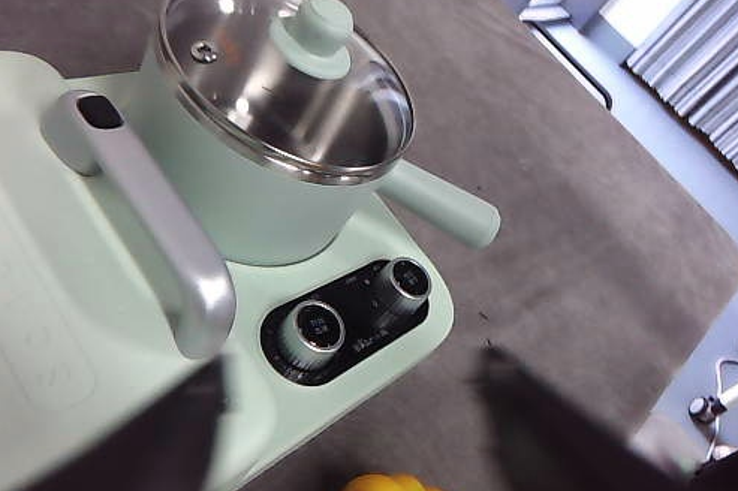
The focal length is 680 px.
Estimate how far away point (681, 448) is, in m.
0.57
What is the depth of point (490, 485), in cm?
45.0
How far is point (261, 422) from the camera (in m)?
0.30
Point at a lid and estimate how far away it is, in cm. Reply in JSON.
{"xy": [271, 63], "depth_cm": 36.1}
